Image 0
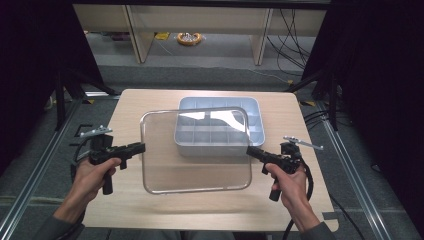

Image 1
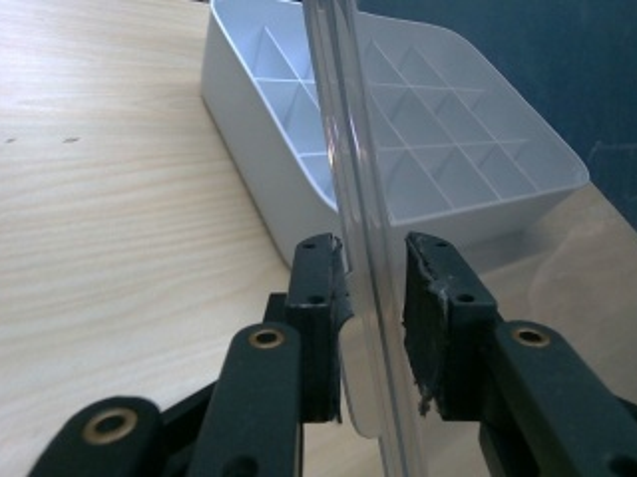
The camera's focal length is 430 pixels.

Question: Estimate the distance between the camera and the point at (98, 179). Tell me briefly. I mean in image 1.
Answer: Looks like 28.4 centimeters.

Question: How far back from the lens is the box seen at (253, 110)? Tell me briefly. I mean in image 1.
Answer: Depth: 28.7 centimeters.

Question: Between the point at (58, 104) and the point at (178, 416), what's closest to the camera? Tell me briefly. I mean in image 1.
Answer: the point at (178, 416)

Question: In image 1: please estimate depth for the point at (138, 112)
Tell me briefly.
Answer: Approximately 33.2 centimeters.

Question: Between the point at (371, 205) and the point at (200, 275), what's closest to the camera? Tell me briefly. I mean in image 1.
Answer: The point at (371, 205) is closest.

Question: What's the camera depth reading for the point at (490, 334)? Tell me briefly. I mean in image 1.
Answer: Estimated at 7.3 centimeters.

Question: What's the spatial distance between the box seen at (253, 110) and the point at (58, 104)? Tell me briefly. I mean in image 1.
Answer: Looks like 13.9 centimeters.

